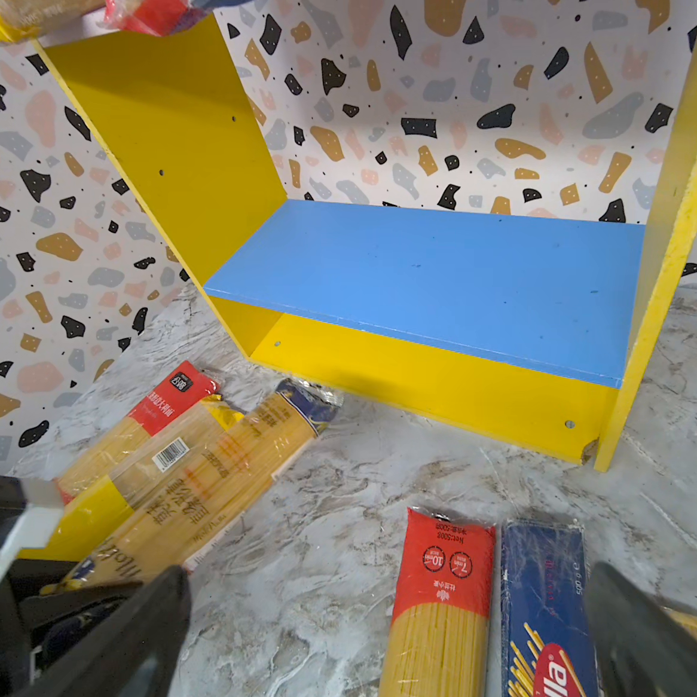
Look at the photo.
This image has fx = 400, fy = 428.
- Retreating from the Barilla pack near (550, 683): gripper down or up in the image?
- up
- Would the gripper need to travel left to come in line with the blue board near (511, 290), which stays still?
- no
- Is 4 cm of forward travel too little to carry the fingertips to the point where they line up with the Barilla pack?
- yes
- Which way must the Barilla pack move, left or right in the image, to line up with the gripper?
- left
